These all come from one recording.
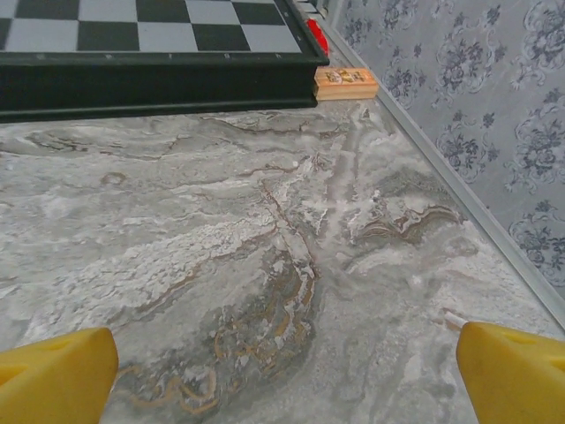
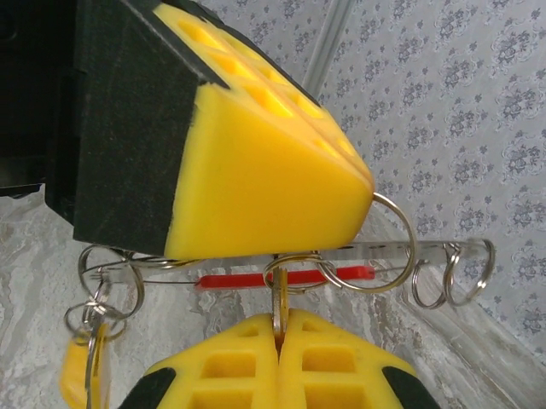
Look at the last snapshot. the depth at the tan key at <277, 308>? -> The camera is 86 mm from the tan key at <277, 308>.
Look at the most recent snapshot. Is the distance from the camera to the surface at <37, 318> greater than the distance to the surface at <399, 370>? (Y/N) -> Y
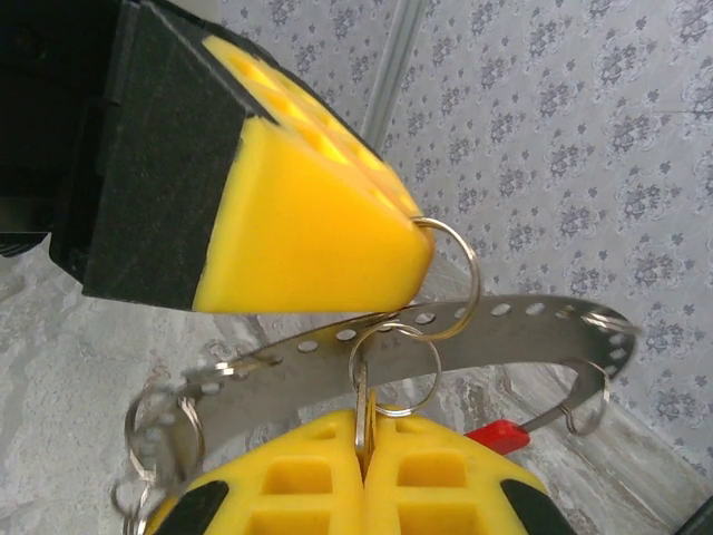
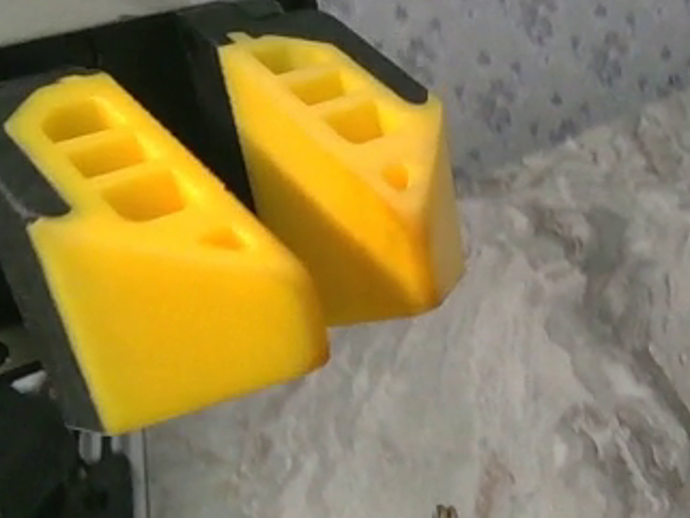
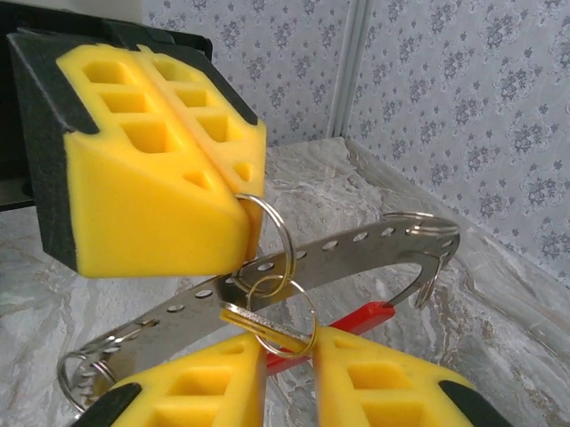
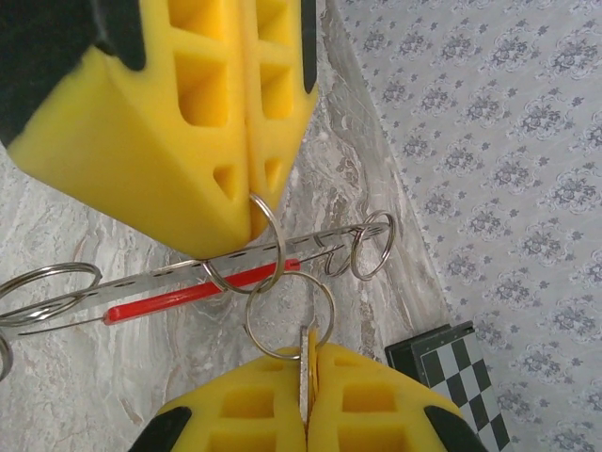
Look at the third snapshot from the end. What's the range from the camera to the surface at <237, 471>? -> It's about 553 mm away.
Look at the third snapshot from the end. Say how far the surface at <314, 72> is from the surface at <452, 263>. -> It comes to 44 mm.
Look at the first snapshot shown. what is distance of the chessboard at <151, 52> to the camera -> Roughly 240 mm.
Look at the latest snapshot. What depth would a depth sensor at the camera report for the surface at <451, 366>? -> It's roughly 507 mm from the lens.
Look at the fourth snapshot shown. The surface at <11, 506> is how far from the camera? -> 435 mm from the camera.
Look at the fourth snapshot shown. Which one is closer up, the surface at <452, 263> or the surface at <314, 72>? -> The surface at <452, 263>, it seems.
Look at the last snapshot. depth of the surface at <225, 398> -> Roughly 69 mm from the viewpoint.
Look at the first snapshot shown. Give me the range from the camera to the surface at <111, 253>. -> Estimated at 191 mm.
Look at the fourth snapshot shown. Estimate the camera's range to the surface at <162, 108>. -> About 172 mm.
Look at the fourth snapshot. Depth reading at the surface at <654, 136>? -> Depth: 701 mm.
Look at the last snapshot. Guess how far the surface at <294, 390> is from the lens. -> Roughly 70 mm.
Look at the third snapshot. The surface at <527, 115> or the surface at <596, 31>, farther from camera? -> The surface at <527, 115> is more distant.
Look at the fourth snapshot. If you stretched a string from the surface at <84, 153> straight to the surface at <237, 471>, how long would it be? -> Straight line: 453 mm.
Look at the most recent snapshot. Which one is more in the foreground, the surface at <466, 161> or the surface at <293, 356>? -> The surface at <293, 356> sits closer.
